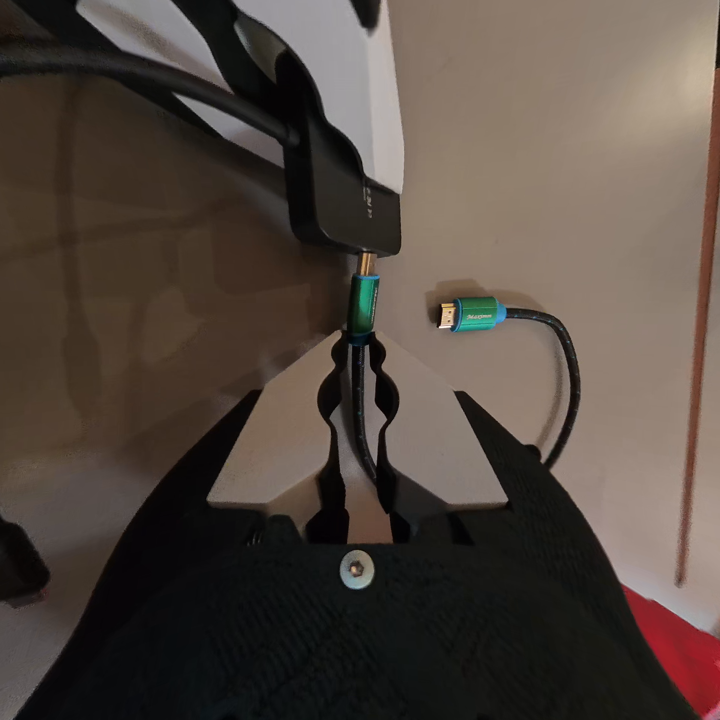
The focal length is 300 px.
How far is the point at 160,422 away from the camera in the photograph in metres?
0.13

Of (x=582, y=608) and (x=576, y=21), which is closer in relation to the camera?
(x=582, y=608)

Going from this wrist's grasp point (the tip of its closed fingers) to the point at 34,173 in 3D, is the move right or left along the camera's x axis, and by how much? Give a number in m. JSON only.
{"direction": "left", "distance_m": 0.113}

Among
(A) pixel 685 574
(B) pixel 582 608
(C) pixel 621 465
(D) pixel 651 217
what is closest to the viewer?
(B) pixel 582 608

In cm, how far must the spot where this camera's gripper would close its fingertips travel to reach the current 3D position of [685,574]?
53.7

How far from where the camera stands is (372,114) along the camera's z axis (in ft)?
0.30

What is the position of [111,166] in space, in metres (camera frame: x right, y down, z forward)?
(-0.092, -0.072, 0.112)

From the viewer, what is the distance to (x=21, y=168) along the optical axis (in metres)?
0.10

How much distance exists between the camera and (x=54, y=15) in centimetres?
7.8

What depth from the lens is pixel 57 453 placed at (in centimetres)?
12.0

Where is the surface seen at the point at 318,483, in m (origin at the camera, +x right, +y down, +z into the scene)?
(-0.010, 0.029, 0.070)

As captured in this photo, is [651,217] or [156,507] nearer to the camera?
[156,507]

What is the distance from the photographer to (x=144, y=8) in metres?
0.07

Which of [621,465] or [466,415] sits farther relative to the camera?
[621,465]

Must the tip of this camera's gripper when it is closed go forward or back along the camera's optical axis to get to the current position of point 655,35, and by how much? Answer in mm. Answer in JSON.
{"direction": "forward", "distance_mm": 45}

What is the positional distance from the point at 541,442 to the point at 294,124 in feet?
0.81

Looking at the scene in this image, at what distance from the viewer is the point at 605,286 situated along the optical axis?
0.22 m

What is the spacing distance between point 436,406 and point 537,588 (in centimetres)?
4.8

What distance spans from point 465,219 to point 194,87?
0.462 ft

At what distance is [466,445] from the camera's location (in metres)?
0.08

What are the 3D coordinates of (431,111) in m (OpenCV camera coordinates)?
(0.036, -0.126, 0.153)

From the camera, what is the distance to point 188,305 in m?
0.13

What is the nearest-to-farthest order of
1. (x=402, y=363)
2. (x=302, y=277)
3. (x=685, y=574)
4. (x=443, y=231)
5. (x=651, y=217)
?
(x=402, y=363) → (x=302, y=277) → (x=443, y=231) → (x=651, y=217) → (x=685, y=574)

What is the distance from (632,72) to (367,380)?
0.27 meters

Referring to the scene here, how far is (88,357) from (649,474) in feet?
1.46

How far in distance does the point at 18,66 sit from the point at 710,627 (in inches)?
32.27

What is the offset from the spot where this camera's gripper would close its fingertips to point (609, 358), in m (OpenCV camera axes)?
(0.200, 0.012, 0.088)
